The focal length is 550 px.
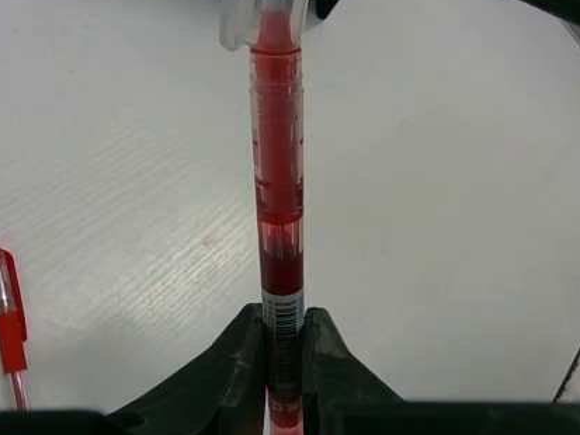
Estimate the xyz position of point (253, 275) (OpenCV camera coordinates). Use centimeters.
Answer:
(-2.3, 3.7, 34.2)

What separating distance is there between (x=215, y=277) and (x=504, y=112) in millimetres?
338

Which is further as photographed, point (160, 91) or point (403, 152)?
point (403, 152)

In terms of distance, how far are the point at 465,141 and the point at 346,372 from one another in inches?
16.49

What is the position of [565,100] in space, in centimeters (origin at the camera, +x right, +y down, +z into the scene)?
(28.8, -12.2, 57.2)

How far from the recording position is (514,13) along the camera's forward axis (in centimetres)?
59.0

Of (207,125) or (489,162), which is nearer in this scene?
(207,125)

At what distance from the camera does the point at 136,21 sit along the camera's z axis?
1.240ft

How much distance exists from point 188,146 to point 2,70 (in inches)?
4.46

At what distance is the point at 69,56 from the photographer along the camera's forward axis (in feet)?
1.14

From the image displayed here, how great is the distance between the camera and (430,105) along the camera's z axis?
1.558 ft

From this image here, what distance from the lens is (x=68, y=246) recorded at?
0.30m

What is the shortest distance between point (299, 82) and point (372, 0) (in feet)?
1.41

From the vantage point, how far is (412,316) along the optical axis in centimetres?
38.1

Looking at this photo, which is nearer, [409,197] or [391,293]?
[391,293]

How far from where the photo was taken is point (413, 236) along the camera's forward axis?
0.41 metres

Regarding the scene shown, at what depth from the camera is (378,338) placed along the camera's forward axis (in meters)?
0.36

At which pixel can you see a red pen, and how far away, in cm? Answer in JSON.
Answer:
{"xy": [9, 326], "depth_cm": 26.8}
